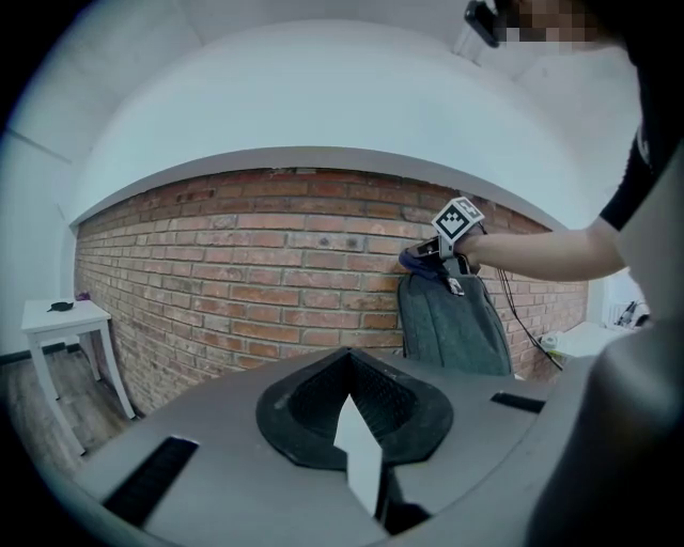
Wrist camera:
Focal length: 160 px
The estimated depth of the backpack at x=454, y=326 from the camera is 0.284 m.
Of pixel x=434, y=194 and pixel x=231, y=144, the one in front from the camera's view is pixel x=231, y=144.
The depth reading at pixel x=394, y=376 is 0.068 m.
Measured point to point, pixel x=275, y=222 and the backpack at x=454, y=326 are 0.551 m apart.
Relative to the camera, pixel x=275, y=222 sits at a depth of 0.471 m.
